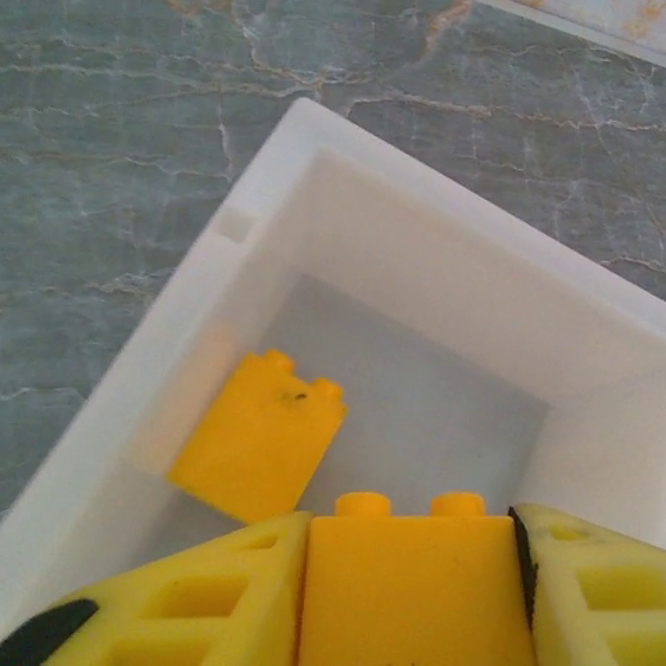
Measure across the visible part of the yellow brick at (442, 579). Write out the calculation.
True size ≈ 3.1 cm
Edge pixels: (305, 579), (519, 579)
Apparent size = 519 - 305 = 214 px
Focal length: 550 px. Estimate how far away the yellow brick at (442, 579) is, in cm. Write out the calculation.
Distance = focal length * true size / apparent size = 550 * 3.1 / 214 = 8.0 cm
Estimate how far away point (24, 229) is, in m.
0.173
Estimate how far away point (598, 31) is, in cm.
27.2
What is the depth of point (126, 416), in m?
0.095
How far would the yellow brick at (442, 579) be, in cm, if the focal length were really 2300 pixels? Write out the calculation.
Distance = focal length * true size / apparent size = 2300 * 3.1 / 214 = 33.3 cm
